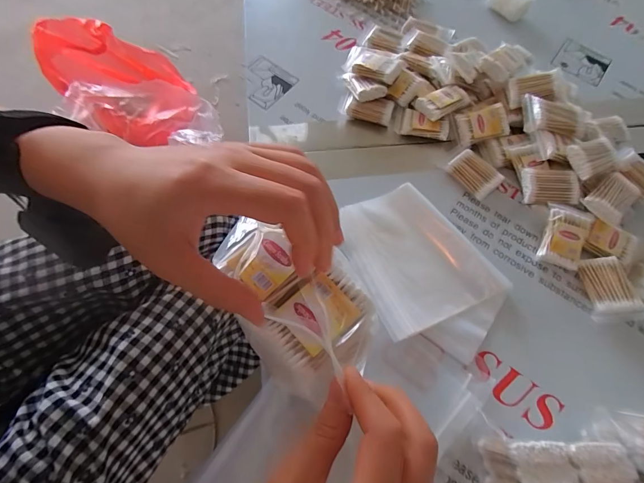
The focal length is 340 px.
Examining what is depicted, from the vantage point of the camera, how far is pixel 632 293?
0.424 metres

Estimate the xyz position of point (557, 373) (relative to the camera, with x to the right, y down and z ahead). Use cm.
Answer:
(32.5, 18.2, 45.2)

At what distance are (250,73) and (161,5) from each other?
1226 millimetres

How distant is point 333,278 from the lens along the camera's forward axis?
0.239 m

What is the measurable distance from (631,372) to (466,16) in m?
0.716

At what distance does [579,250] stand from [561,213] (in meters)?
0.055

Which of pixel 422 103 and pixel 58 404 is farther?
pixel 422 103

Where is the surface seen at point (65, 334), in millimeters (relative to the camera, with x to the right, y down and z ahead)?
(-283, 103, 386)

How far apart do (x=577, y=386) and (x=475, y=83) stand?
18.97 inches

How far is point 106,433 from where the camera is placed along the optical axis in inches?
12.25

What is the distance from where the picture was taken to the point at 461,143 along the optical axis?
0.532 m

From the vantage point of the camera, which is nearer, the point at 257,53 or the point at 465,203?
the point at 465,203

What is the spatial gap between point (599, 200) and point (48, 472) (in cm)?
68.7

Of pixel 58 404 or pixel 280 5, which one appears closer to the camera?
pixel 58 404

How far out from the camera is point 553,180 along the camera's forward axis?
480mm

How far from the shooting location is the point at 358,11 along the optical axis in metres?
0.692

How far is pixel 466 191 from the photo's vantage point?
509mm

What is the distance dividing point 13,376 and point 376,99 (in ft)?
1.912

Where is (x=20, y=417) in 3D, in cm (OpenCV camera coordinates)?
(-26.9, 15.7, 31.2)

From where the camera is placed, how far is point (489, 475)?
0.358 meters

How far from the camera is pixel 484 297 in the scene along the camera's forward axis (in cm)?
44.0

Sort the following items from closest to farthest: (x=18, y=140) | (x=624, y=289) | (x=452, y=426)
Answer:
(x=18, y=140) → (x=452, y=426) → (x=624, y=289)

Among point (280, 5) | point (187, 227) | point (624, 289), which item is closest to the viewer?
point (187, 227)
